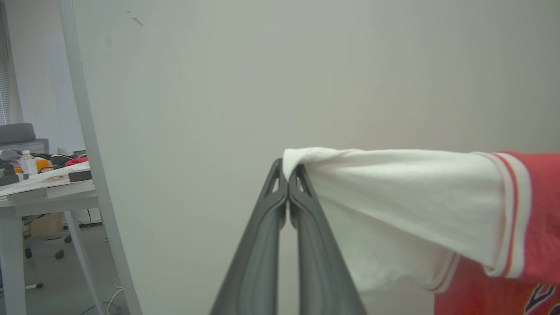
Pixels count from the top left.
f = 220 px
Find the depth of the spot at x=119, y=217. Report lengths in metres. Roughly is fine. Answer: 0.40
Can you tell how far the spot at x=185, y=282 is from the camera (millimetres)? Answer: 407
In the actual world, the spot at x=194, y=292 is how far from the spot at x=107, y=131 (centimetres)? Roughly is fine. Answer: 35
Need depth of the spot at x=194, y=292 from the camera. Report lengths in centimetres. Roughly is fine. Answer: 41
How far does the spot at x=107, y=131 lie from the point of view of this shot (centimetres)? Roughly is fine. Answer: 40
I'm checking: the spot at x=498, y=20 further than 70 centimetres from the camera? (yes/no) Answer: No
